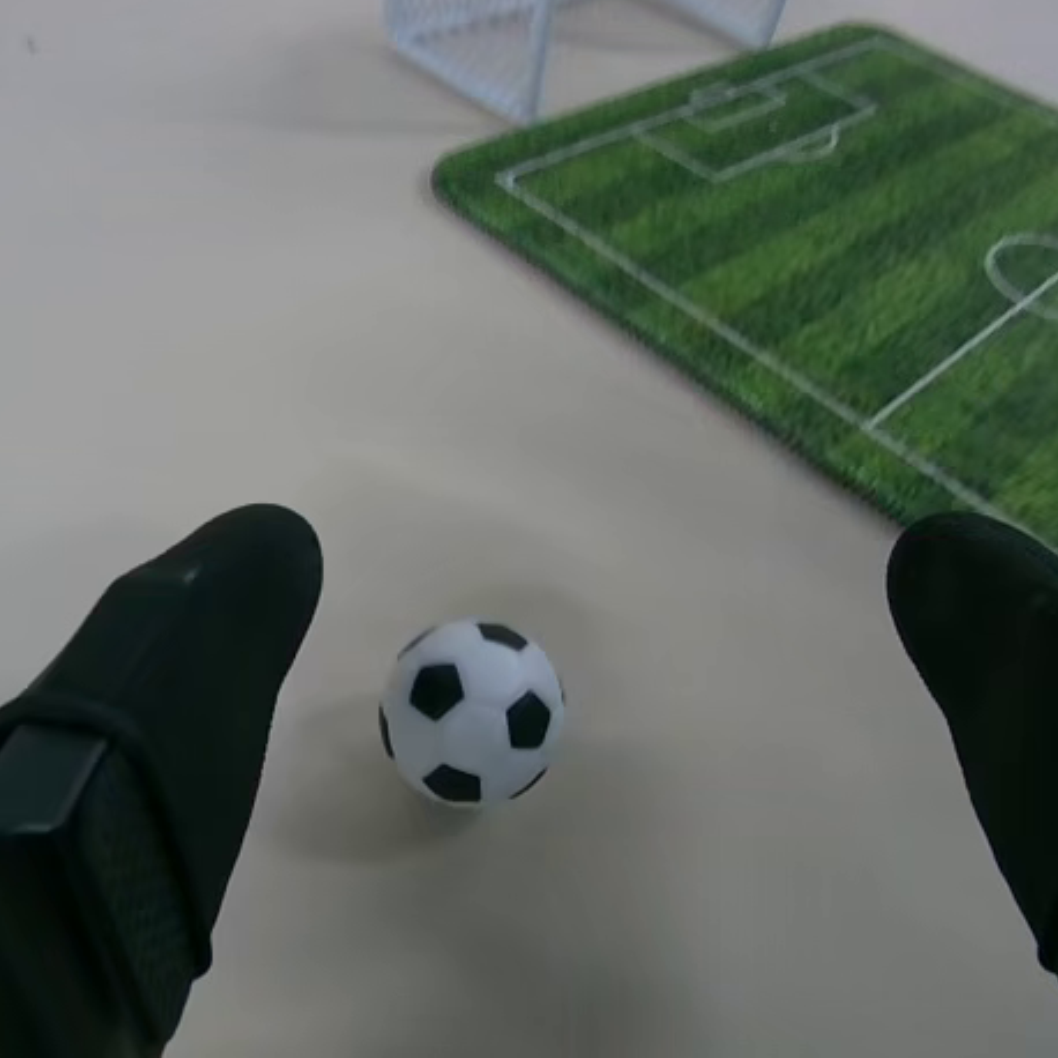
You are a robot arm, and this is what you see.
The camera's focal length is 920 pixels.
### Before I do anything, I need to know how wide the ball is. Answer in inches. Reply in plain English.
The ball: about 0.8 in.

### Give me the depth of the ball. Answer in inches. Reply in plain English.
Close to 4.1 in.

